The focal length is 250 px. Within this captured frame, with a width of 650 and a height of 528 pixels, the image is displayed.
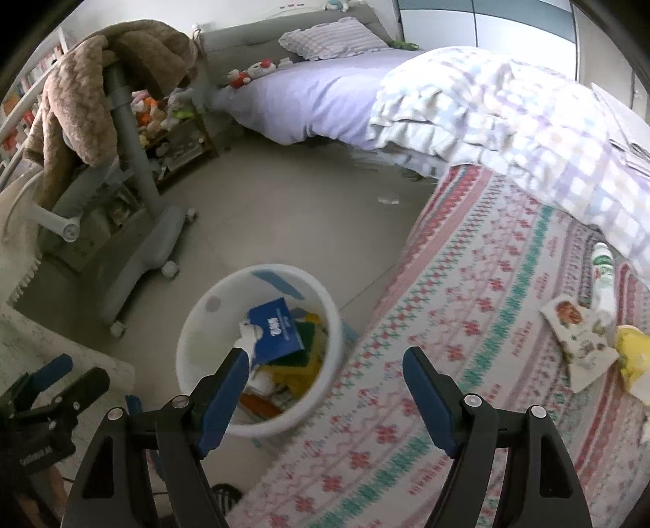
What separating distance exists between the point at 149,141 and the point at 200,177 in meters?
0.42

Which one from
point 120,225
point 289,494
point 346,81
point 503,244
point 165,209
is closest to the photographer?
point 289,494

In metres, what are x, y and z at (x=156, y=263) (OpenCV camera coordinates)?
(-0.588, -0.076, 0.718)

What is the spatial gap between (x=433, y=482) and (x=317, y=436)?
9.7cm

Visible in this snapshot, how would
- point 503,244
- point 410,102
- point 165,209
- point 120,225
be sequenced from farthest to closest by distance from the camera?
point 120,225 → point 165,209 → point 410,102 → point 503,244

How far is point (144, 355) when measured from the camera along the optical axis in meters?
0.61

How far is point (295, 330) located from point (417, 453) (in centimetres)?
16.9

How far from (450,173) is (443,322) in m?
0.23

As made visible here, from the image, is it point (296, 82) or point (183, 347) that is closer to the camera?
point (183, 347)

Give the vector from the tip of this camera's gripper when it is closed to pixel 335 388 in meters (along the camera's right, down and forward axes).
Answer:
(0.006, 0.045, 0.059)

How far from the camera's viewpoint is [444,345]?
0.19m

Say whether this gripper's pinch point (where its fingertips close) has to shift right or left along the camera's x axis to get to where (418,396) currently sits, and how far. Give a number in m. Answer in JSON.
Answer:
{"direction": "right", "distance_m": 0.035}

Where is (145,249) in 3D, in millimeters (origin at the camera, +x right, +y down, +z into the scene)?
(-650, -132, 722)

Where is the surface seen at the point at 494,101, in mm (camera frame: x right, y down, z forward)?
(243, -267, 226)

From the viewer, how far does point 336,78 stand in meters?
0.49

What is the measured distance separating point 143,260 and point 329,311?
824 mm

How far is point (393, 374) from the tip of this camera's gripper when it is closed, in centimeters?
8.1

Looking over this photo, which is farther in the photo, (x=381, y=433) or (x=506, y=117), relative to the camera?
(x=506, y=117)

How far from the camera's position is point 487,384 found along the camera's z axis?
0.522ft

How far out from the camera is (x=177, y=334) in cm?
62.3

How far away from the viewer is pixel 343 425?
168 mm

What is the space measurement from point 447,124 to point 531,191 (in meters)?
0.15

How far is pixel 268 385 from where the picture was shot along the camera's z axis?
0.28 metres

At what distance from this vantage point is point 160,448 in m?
0.05

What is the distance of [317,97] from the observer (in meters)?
0.55

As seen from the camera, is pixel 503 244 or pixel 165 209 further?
pixel 165 209

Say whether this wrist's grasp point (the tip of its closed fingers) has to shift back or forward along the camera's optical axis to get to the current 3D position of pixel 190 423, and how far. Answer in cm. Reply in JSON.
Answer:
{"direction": "back", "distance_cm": 6.7}
